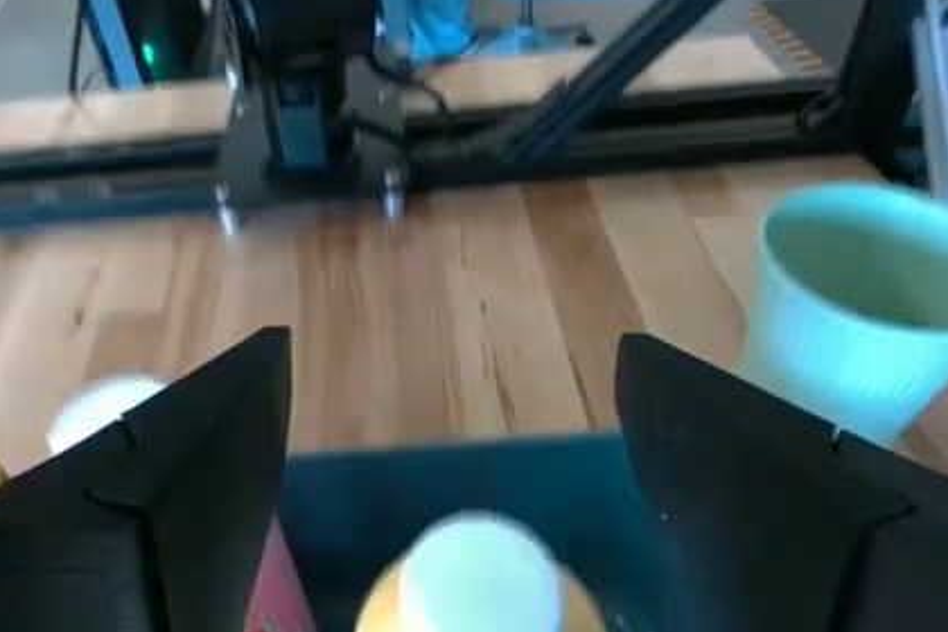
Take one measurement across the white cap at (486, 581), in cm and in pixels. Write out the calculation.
Actual size ≈ 2.6 cm
Edges: (400, 581), (558, 581)
Size in the image = 558 - 400 = 158 px
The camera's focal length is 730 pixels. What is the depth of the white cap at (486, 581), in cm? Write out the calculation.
Depth = focal length · actual size / size in the image = 730 · 2.6 / 158 = 12.0 cm
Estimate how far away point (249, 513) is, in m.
0.08
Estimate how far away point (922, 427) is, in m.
0.32
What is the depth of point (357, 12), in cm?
41.3
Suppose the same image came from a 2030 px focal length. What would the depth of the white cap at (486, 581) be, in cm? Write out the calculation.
Depth = focal length · actual size / size in the image = 2030 · 2.6 / 158 = 33.4 cm
